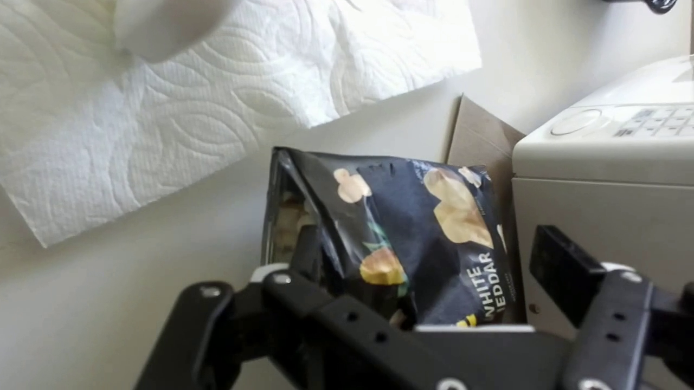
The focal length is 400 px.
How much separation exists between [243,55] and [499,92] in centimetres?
23.0

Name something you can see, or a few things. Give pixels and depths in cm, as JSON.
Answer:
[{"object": "black packet", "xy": [412, 217], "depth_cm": 18.2}]

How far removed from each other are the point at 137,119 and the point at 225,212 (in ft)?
0.183

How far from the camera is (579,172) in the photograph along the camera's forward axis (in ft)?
0.913

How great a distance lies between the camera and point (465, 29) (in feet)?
0.899

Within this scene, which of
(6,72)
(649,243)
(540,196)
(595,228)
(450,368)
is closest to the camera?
(450,368)

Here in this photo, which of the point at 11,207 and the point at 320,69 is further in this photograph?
the point at 320,69

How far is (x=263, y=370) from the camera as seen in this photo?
0.209 m

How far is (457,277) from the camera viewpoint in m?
0.184

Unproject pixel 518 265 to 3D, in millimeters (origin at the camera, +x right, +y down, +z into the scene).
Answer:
(147, 60, 346)

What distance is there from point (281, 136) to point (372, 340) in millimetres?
117

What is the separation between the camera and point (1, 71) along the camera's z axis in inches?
5.03

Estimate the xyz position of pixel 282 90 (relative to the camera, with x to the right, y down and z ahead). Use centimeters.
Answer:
(-3.0, -4.7, 17.6)

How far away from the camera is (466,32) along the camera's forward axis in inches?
10.78

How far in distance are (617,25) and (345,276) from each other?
0.495 meters

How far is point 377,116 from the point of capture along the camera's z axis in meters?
0.246

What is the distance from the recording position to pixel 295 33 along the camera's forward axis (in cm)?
18.6

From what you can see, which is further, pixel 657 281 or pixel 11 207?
pixel 657 281
